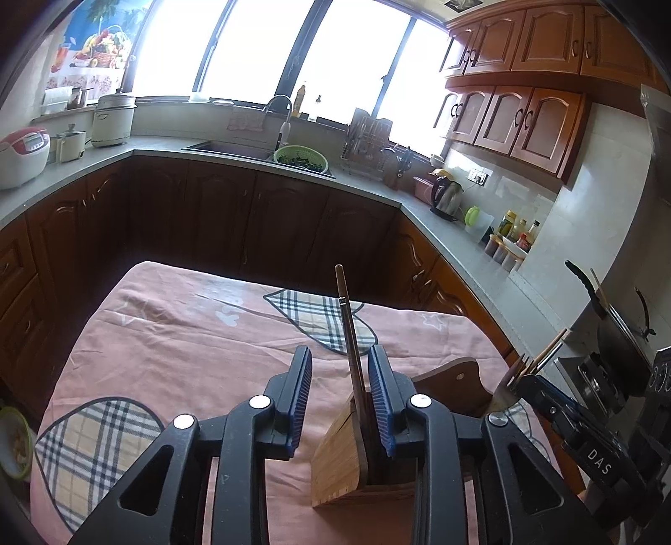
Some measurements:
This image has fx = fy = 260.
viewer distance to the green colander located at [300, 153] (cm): 128.3
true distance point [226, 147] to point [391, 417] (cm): 165.3
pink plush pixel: Not visible.
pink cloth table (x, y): [176, 336]
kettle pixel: [447, 197]
